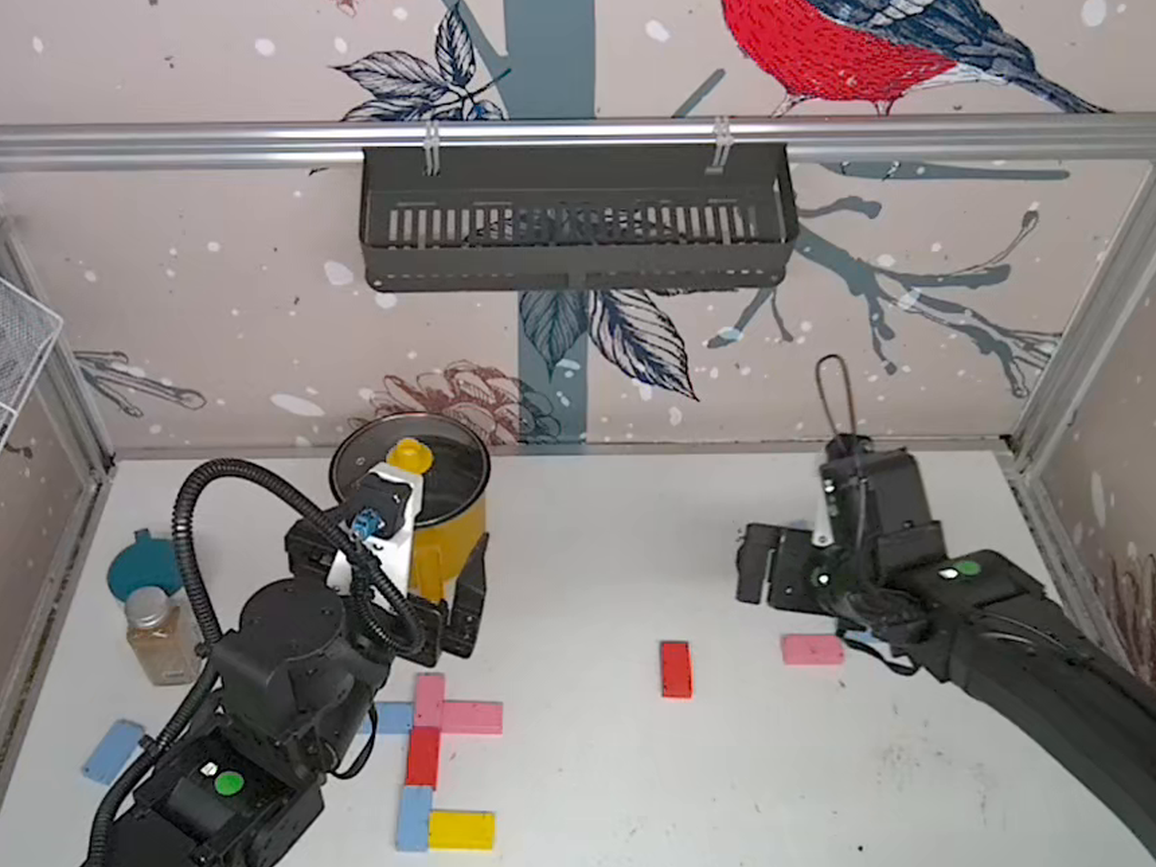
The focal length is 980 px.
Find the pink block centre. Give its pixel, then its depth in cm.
(457, 718), 98.6 cm
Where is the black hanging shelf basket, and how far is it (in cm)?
(464, 221), 108.3 cm
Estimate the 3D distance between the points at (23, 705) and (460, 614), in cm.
65.3
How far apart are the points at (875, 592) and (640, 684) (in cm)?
39.9
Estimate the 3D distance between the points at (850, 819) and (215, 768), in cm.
63.1
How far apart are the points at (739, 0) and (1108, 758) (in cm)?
71.6
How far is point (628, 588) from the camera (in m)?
1.077
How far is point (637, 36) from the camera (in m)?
0.906
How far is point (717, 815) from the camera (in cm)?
93.1
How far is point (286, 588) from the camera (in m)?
0.545
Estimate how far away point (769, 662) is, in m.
1.038
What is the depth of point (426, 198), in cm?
95.5
